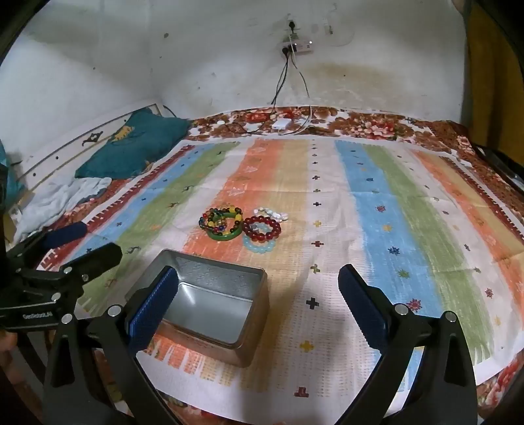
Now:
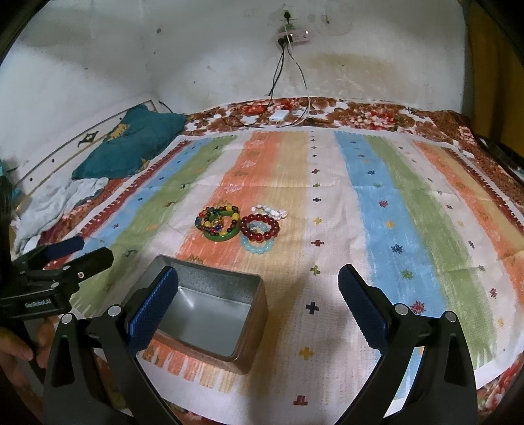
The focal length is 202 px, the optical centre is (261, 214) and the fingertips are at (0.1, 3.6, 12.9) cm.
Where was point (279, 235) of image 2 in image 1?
[280, 236]
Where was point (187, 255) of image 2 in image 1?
[191, 253]
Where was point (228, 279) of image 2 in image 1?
[232, 274]
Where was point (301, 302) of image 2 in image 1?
[301, 298]
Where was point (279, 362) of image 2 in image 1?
[280, 354]
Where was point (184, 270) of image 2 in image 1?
[188, 265]
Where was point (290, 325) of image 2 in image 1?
[290, 320]
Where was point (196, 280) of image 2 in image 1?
[200, 275]
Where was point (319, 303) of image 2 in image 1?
[318, 299]
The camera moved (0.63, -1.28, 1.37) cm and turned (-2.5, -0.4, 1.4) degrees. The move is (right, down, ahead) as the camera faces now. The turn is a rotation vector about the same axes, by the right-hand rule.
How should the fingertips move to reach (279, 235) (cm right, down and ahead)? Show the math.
Same point in image 1: (280, 236)
Lens distortion: small
With the camera's turn undone = (280, 236) rotated by (2.5, 0.4, -1.4) degrees = (282, 227)
Parallax in y = 227 - 235 = -8 px, too small to triangulate
Depth by eye ≈ 33.3 cm
Right of the camera = (x - centre x) × depth / focal length = (279 - 261) × 33.3 / 202 = 3.0 cm
Down from the camera = (y - centre y) × depth / focal length = (235 - 214) × 33.3 / 202 = 3.5 cm
From the fingertips = (right, down, depth) - fingertips = (3.0, 3.5, 33.3) - (0.1, 3.6, 12.9) = (2.9, -0.1, 20.4) cm
Would the fingertips close on that exact spot? no
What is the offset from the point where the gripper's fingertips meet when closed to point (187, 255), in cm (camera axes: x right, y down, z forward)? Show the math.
Same point in image 1: (191, 253)
Lens distortion: small
With the camera's turn undone = (191, 253) rotated by (2.5, 0.4, -1.4) degrees = (194, 246)
Parallax in y = 246 - 255 = -9 px, too small to triangulate
Depth by eye ≈ 32.0 cm
Right of the camera ≈ -12.4 cm
Down from the camera ≈ 7.0 cm
From the fingertips = (right, down, depth) - fingertips = (-12.4, 7.0, 32.0) - (0.1, 3.6, 12.9) = (-12.5, 3.4, 19.1) cm
Would the fingertips close on that exact spot? no
